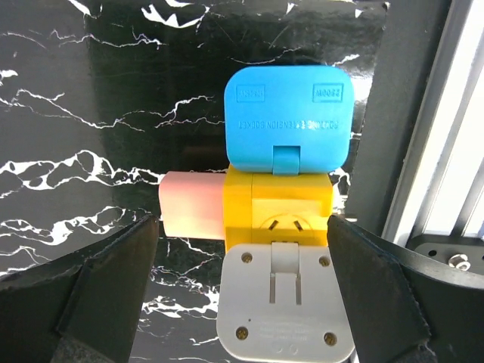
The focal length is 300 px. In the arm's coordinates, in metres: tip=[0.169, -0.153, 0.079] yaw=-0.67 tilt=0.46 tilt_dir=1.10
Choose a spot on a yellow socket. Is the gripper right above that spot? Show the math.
Yellow socket: pixel (276, 200)
Going straight down, the gripper lands at: (243, 212)
Offset right in the image ≈ 0.017 m
Offset up in the image ≈ 0.008 m
Image right, in the arm's axes = (cos(yaw), sin(yaw)) = (cos(-0.67), sin(-0.67)) = (0.784, -0.621)
Image up, in the arm's axes = (-sin(yaw), cos(yaw)) = (0.621, 0.784)
Move = offset right * image right + offset up * image up = 0.017 * (0.784, -0.621) + 0.008 * (0.621, 0.784) = (0.018, -0.004) m
Target = tip + move = (0.169, -0.153) + (0.018, -0.004) = (0.187, -0.157) m
Distance to move = sqrt(0.018^2 + (-0.004)^2) = 0.018 m
Lined up (within 0.02 m)? 0.018 < 0.02, so yes
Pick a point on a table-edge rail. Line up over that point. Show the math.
Table-edge rail: pixel (441, 113)
Going straight down, the gripper lands at: (243, 212)
Offset right in the image ≈ 0.121 m
Offset up in the image ≈ 0.044 m
Image right, in the arm's axes = (cos(yaw), sin(yaw)) = (cos(-0.67), sin(-0.67)) = (0.784, -0.621)
Image up, in the arm's axes = (-sin(yaw), cos(yaw)) = (0.621, 0.784)
Move = offset right * image right + offset up * image up = 0.121 * (0.784, -0.621) + 0.044 * (0.621, 0.784) = (0.122, -0.041) m
Target = tip + move = (0.169, -0.153) + (0.122, -0.041) = (0.291, -0.194) m
Distance to move = sqrt(0.122^2 + (-0.041)^2) = 0.129 m
Lined up already (within 0.02 m)? 0.129 >= 0.02, so no
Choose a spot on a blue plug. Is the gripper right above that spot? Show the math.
Blue plug: pixel (287, 113)
Going straight down, the gripper lands at: (243, 212)
Offset right in the image ≈ 0.021 m
Offset up in the image ≈ 0.051 m
Image right, in the arm's axes = (cos(yaw), sin(yaw)) = (cos(-0.67), sin(-0.67)) = (0.784, -0.621)
Image up, in the arm's axes = (-sin(yaw), cos(yaw)) = (0.621, 0.784)
Move = offset right * image right + offset up * image up = 0.021 * (0.784, -0.621) + 0.051 * (0.621, 0.784) = (0.048, 0.027) m
Target = tip + move = (0.169, -0.153) + (0.048, 0.027) = (0.217, -0.126) m
Distance to move = sqrt(0.048^2 + 0.027^2) = 0.055 m
Lined up (within 0.02 m)? 0.055 >= 0.02, so no
